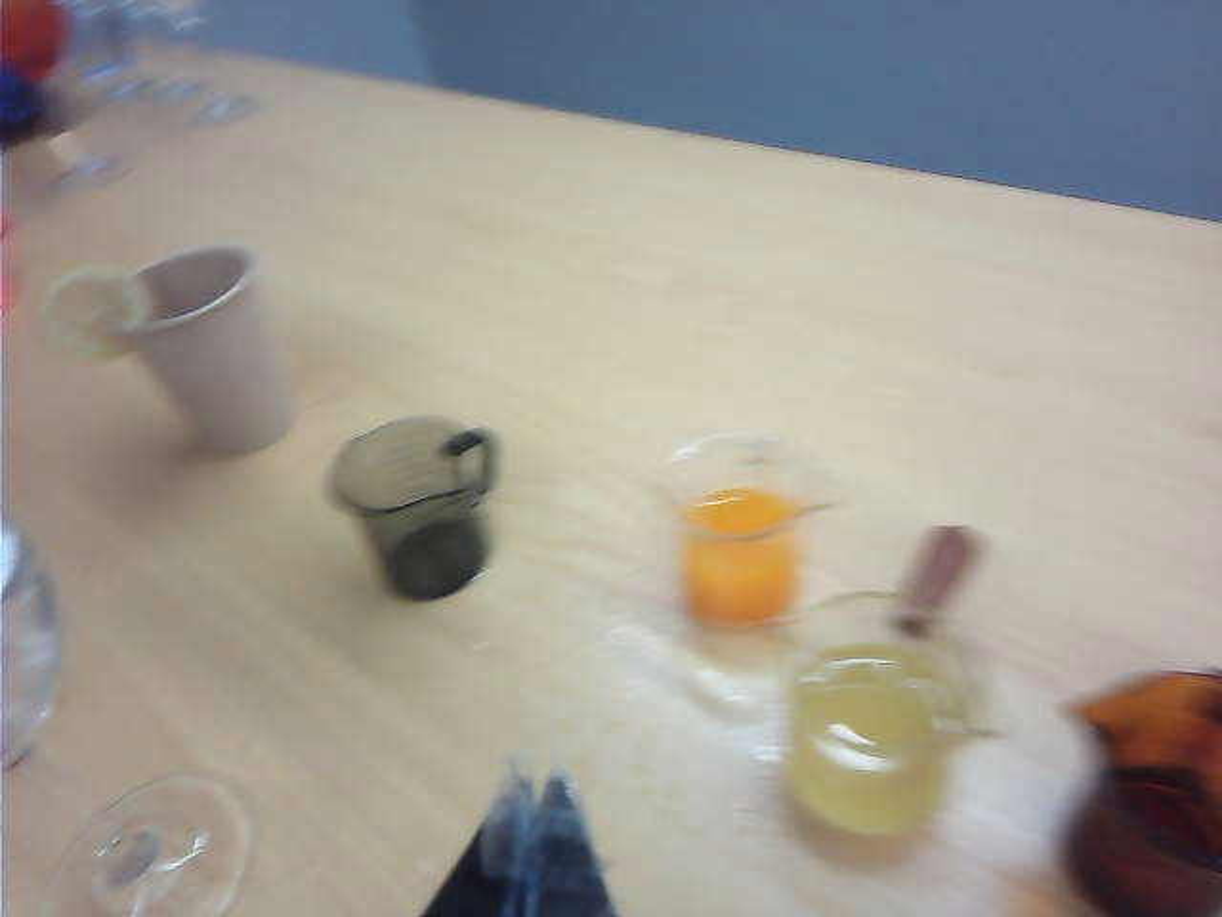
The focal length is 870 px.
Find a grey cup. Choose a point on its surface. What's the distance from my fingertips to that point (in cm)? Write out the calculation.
Where the fingertips would meet: pixel (540, 793), depth ≈ 9.6 cm
Grey cup: pixel (417, 507), depth ≈ 35.4 cm
Forward = object depth − fingertip depth = 35.4 − 9.6 = 25.8 cm
Right of the fingertips ≈ -7.5 cm
Down from the fingertips ≈ -1.6 cm
Distance = √(forward² + right² + down²) = √(25.8² + (-7.5)² + (-1.6)²) = 26.9 cm
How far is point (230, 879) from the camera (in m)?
0.307
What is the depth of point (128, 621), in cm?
40.3
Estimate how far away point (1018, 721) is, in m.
0.313
